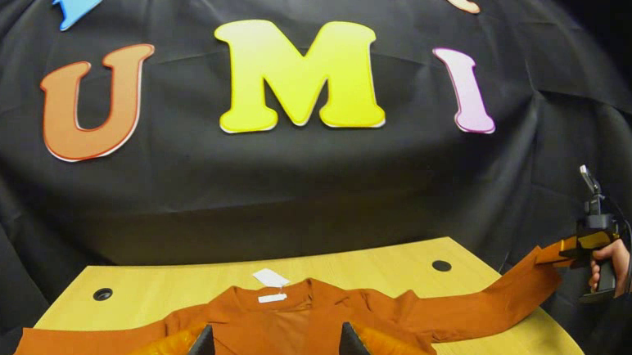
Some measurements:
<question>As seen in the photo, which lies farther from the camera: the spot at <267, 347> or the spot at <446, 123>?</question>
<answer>The spot at <446, 123></answer>
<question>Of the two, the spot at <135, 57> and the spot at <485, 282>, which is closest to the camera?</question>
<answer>The spot at <135, 57></answer>
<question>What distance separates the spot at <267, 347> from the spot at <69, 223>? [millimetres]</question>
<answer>Approximately 598 mm</answer>
